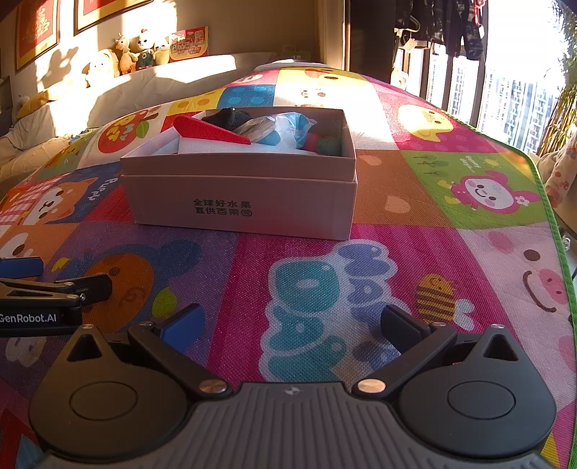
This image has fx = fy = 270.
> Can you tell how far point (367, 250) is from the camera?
Maybe 202 mm.
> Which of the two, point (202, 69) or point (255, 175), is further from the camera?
Looks like point (202, 69).
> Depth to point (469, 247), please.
Roughly 204 mm from the viewpoint.
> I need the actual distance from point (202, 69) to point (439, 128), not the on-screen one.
Approximately 1271 mm.
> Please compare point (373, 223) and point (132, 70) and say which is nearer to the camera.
Point (373, 223) is in front.
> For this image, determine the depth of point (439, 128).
412 mm from the camera.
